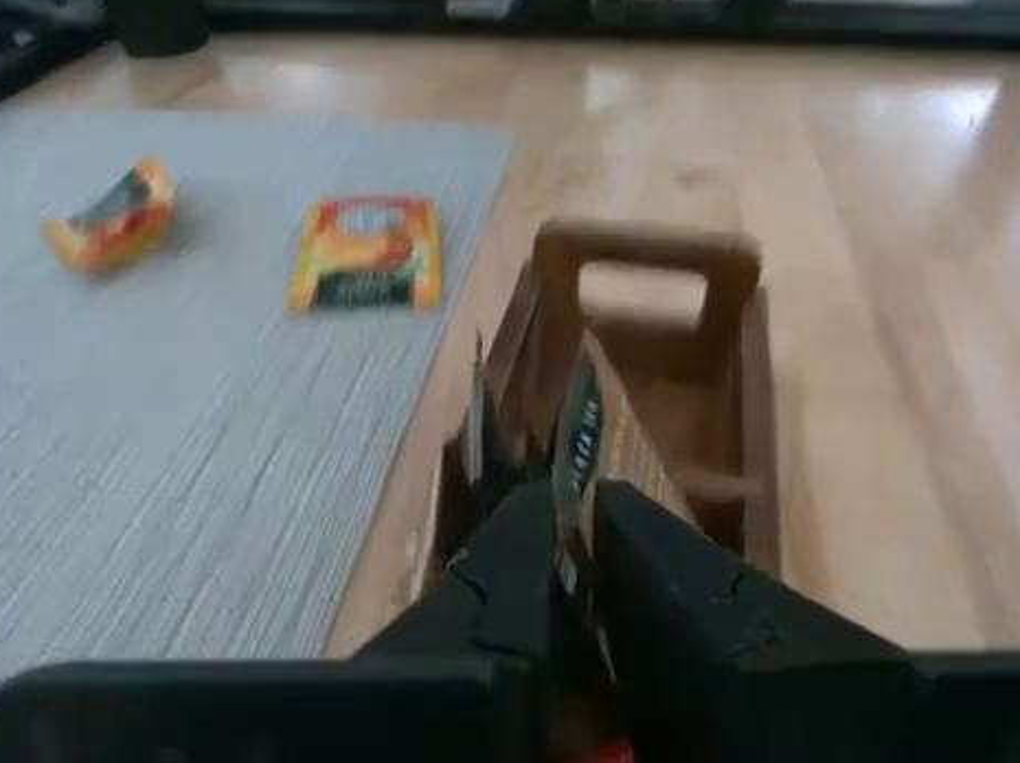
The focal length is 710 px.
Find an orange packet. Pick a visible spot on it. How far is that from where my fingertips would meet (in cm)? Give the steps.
Where the fingertips would meet: at (565, 500), depth ≈ 11.0 cm
Orange packet: at (369, 248), depth ≈ 32.6 cm
Ahead = object depth - fingertip depth = 32.6 - 11.0 = 21.6 cm
Right of the fingertips ≈ -7.0 cm
Down from the fingertips ≈ -7.8 cm
Total distance = √(ahead² + right² + down²) = √(21.6² + (-7.0)² + (-7.8)²) = 24.0 cm
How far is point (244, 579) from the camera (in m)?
0.20
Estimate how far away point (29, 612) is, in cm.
19.8
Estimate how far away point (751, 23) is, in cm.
51.8
